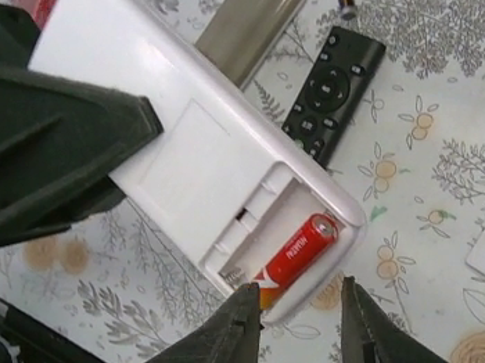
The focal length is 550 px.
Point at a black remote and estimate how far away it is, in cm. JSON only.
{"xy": [349, 58], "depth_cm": 33.4}
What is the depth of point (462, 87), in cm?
31.8
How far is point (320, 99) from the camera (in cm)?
33.9
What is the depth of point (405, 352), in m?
0.096
